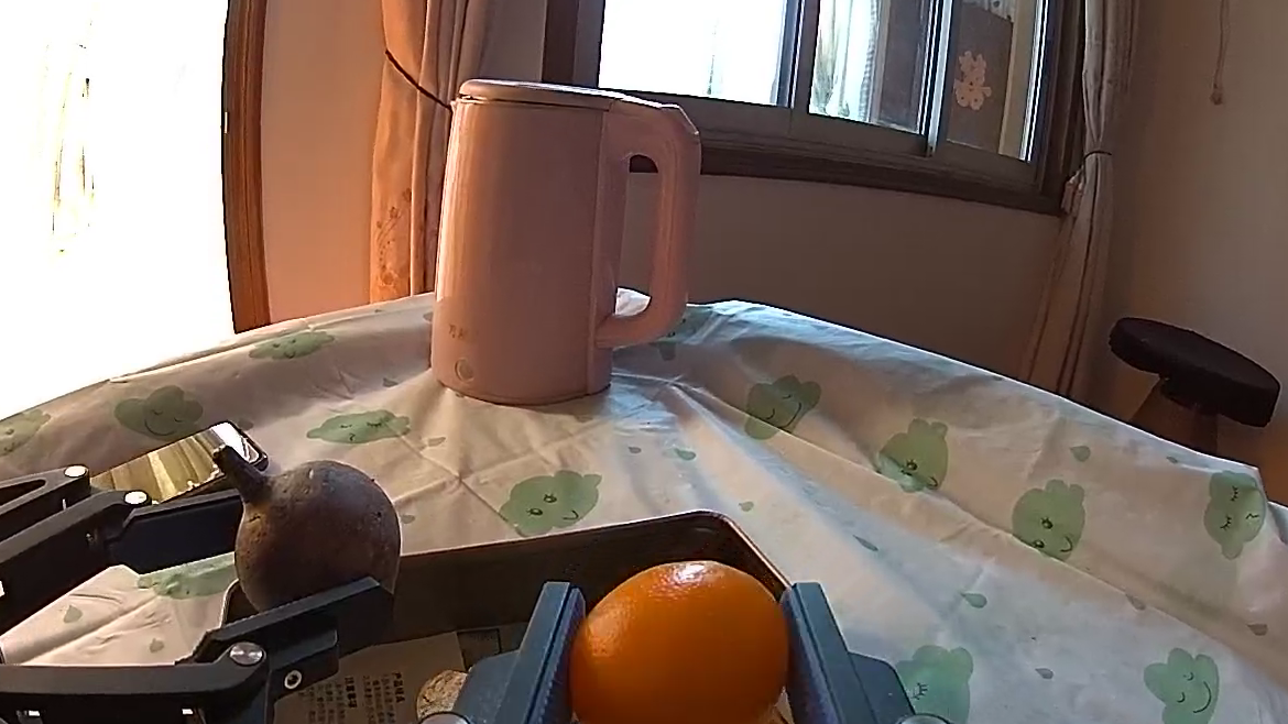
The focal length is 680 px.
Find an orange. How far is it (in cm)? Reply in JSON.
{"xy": [683, 654], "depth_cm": 9.7}
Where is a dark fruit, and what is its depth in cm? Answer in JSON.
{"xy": [316, 524], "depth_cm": 15.0}
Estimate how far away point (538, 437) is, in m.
0.41
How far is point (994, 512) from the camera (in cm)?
36.2
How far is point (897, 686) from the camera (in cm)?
8.6
